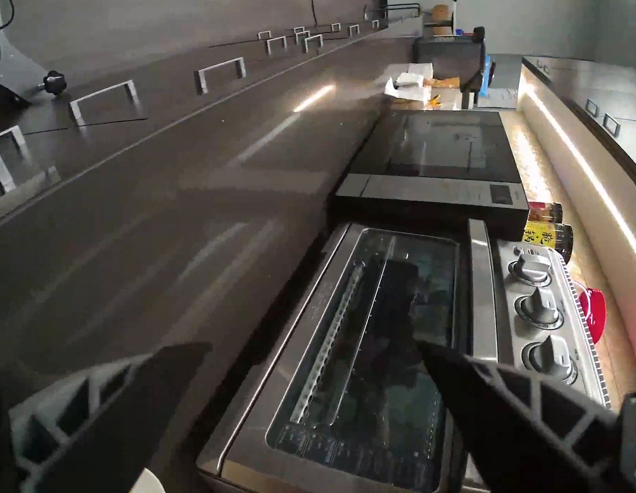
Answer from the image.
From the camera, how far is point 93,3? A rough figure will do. 94 centimeters or so.
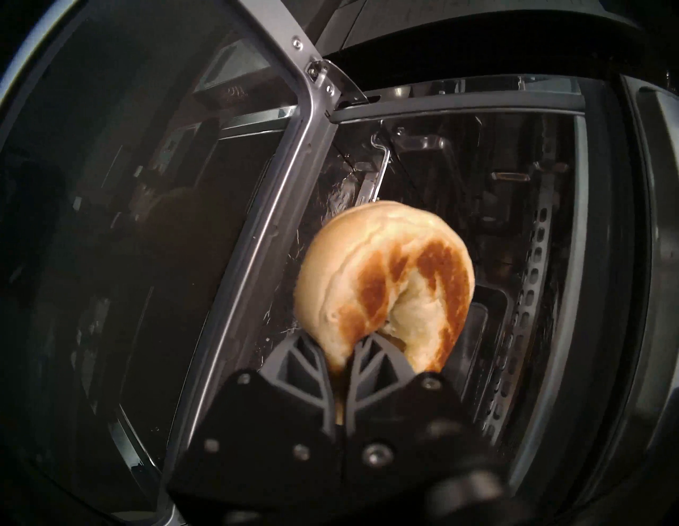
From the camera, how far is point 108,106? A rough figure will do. 12 centimeters or so.
